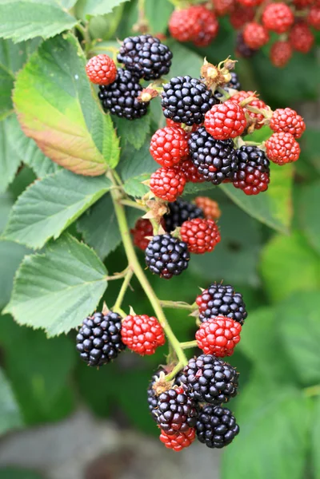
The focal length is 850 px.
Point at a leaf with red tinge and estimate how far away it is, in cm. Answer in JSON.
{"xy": [64, 108], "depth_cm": 35.8}
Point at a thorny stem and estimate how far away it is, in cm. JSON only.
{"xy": [141, 272], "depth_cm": 34.3}
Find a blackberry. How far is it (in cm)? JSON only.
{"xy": [213, 156], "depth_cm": 30.5}
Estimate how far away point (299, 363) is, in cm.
46.7
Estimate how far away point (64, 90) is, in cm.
35.9
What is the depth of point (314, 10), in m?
0.431
